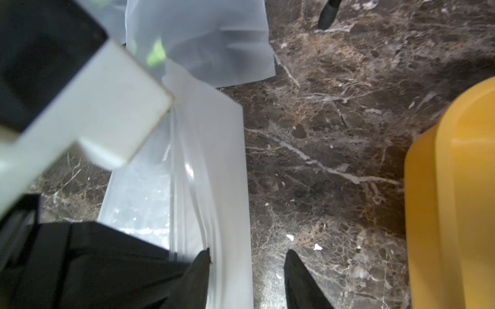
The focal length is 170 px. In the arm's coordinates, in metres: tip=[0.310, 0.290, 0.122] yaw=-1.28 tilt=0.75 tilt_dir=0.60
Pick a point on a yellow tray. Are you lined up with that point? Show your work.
Yellow tray: pixel (449, 173)
Where the gripper would land if lowered vertically: (272, 231)
Gap right in the picture ≈ 0.121 m
Gap up in the picture ≈ 0.044 m
Picture right, in the arm's axes = (cos(yaw), sin(yaw)) = (cos(-1.28), sin(-1.28)) = (0.287, -0.958)
Picture up, in the arm's axes = (-sin(yaw), cos(yaw)) = (0.958, 0.287)
Move = gap right × picture right + gap up × picture up = 0.121 × (0.287, -0.958) + 0.044 × (0.958, 0.287) = (0.077, -0.103) m
Goal = tip + move = (0.310, 0.290) + (0.077, -0.103) = (0.387, 0.187) m
Length of the move = √(0.077² + (-0.103)²) = 0.129 m
Lined up (within 0.02 m)? 0.129 ≥ 0.02, so no
